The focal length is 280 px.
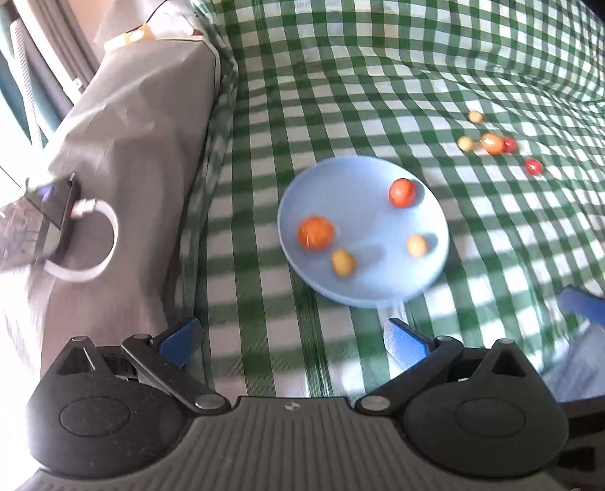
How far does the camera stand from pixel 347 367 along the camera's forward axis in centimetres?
26.1

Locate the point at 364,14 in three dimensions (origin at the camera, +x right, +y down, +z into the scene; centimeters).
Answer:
(14.3, -48.5, 40.8)

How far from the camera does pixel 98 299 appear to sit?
0.576 ft

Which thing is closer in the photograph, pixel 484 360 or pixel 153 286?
pixel 484 360

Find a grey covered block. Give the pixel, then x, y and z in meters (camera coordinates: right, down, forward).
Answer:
(132, 150), at (-0.166, -0.104, 0.240)

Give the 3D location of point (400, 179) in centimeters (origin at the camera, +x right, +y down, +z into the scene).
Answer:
(13.2, -9.0, 32.5)

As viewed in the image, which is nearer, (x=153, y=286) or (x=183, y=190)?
(x=153, y=286)

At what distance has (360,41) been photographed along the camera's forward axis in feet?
1.510

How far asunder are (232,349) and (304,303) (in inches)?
3.53

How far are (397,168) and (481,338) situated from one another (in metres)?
0.237

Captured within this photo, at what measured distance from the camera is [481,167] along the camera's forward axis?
0.363 metres

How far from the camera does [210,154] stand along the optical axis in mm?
374

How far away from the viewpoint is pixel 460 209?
33.3 centimetres

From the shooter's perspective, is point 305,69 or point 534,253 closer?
point 534,253

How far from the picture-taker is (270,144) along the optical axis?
403 mm

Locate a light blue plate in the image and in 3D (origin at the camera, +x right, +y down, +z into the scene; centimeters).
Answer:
(378,286), at (8.9, 3.7, 28.8)

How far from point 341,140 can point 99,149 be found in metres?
0.332

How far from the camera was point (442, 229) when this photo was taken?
29.8cm

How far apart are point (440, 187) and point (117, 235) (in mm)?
388
